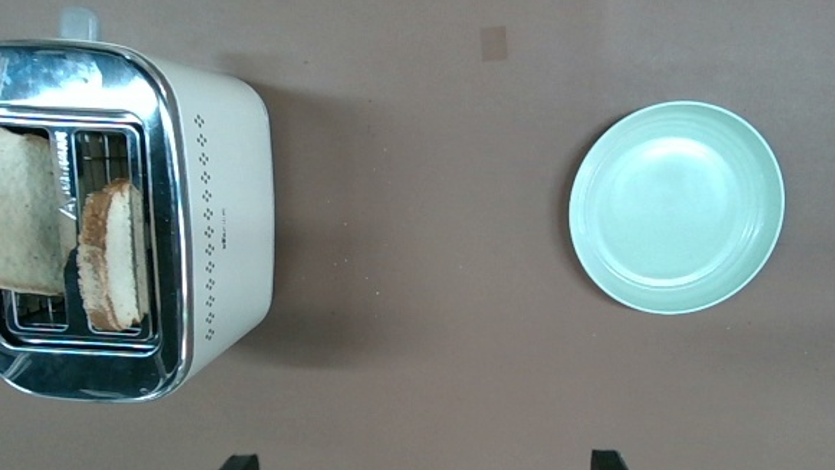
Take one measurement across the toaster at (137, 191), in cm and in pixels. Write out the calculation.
Real span ≈ 24.0 cm
Opposite edges: (137, 52), (137, 400)
Span in the image = 400 - 52 = 348 px
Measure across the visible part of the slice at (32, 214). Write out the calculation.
Real span ≈ 10.5 cm
Opposite edges: (32, 135), (32, 292)
Span in the image = 292 - 135 = 157 px
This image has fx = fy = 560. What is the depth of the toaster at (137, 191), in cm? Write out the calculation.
Distance = focal length × real span / span in the image = 560 × 24.0 / 348 = 38.6 cm
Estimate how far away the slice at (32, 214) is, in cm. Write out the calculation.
Distance = focal length × real span / span in the image = 560 × 10.5 / 157 = 37.5 cm
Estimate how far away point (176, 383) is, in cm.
39.9
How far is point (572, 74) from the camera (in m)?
0.518
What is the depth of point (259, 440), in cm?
60.1
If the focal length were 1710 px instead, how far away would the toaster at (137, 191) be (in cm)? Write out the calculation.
Distance = focal length × real span / span in the image = 1710 × 24.0 / 348 = 117.9 cm
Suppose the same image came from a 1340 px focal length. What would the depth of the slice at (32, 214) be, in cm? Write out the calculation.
Distance = focal length × real span / span in the image = 1340 × 10.5 / 157 = 89.6 cm
